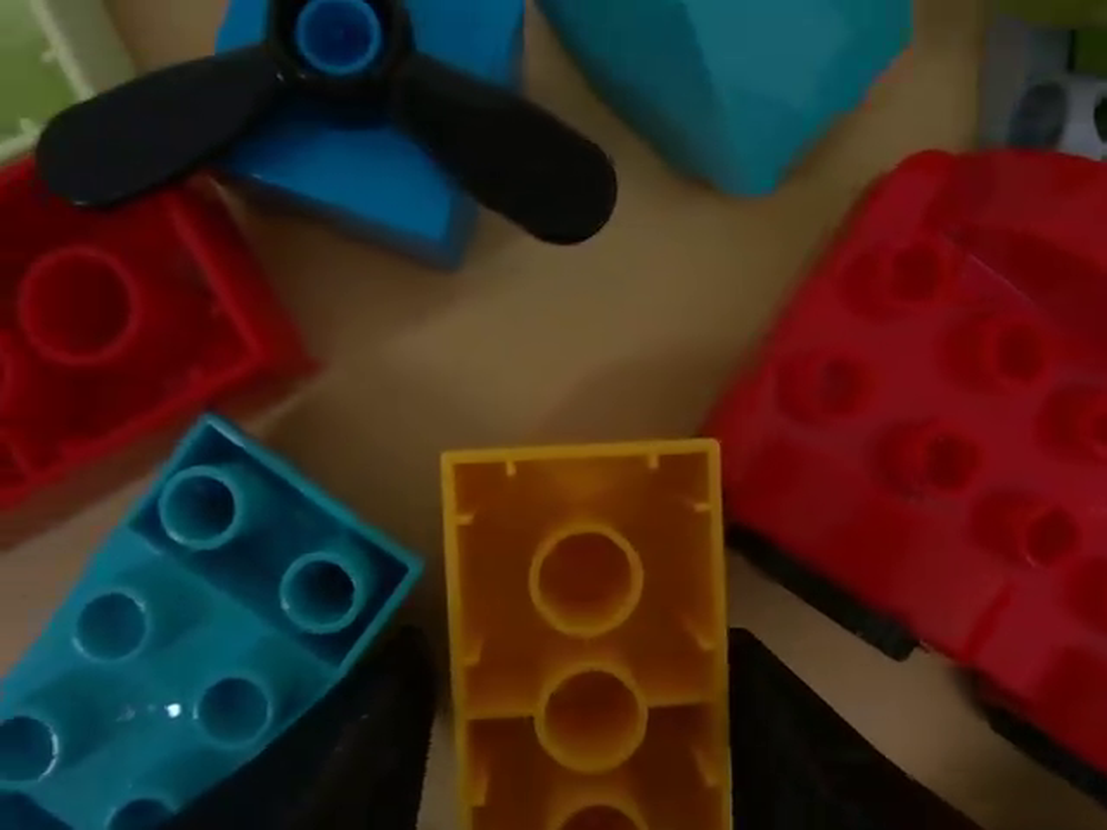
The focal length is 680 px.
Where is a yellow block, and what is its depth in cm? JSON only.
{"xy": [587, 502], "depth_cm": 8.2}
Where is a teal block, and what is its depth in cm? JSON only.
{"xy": [199, 606], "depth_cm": 7.8}
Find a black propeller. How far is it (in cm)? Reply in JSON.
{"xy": [504, 146], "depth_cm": 7.5}
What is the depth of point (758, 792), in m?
0.077
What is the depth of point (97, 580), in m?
0.078
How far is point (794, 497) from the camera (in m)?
0.083
